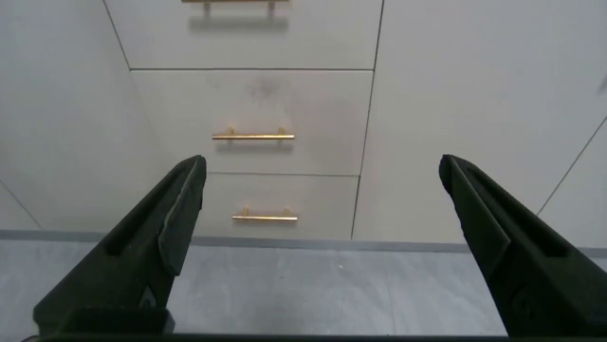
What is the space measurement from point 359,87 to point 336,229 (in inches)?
15.93

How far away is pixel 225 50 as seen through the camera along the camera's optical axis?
19.60 inches

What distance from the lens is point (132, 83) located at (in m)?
0.543

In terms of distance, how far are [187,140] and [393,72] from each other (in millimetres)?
410

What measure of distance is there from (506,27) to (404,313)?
606 mm

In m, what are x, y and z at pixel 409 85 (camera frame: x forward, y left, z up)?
(0.526, -0.186, 0.143)

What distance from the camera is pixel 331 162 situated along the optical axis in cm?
64.9

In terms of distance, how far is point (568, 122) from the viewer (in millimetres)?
562

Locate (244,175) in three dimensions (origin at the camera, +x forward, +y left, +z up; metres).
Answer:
(0.683, 0.124, -0.012)

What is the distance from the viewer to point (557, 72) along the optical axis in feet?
1.640

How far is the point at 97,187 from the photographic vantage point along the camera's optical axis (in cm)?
73.1

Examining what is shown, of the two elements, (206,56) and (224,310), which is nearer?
(206,56)

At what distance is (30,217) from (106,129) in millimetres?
433

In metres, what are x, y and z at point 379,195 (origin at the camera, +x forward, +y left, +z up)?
(0.709, -0.182, -0.058)

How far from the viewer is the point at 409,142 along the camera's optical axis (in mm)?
605

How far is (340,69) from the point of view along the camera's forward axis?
1.684 ft

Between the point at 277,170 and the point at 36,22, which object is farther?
the point at 277,170

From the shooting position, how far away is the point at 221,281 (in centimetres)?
77.4

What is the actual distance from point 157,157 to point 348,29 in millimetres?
461

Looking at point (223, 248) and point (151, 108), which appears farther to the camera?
point (223, 248)

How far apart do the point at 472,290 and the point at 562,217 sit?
0.287 meters
